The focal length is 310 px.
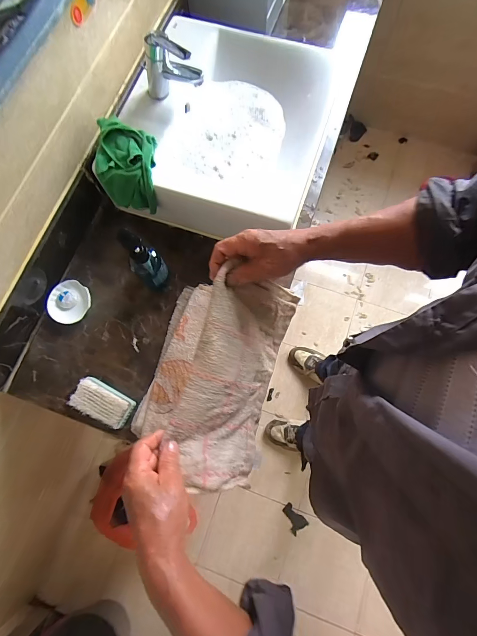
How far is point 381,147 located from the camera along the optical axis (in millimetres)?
1609

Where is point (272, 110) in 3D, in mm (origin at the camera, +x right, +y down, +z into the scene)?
(82, -498, 754)

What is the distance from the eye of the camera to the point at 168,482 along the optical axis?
1.233ft

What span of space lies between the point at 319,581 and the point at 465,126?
2218 mm

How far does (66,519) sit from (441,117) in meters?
2.650

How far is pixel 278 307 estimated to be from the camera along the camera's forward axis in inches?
20.65

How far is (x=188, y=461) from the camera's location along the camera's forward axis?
1.413 feet

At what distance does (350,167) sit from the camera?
1582mm

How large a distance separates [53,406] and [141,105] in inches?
27.26

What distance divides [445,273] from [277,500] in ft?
3.875

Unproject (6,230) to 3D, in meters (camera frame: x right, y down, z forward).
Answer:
(-0.438, -0.166, 0.595)

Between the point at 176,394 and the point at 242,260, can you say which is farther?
the point at 176,394

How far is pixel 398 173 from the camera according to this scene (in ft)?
5.294

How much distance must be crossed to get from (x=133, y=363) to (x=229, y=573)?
3.554 ft

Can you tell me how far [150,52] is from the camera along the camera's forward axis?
2.012ft

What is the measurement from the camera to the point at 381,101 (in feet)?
4.918

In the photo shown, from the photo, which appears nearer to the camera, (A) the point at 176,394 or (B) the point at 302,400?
(A) the point at 176,394

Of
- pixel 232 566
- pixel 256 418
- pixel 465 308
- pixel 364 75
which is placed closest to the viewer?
pixel 465 308

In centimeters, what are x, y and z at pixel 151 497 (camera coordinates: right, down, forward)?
(-9.6, 19.9, 34.9)

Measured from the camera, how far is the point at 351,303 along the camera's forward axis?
144.4 centimetres

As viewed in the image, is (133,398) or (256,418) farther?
(133,398)

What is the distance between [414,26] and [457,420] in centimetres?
170.7

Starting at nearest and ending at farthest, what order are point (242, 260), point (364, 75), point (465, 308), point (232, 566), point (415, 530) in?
point (415, 530) < point (465, 308) < point (242, 260) < point (232, 566) < point (364, 75)
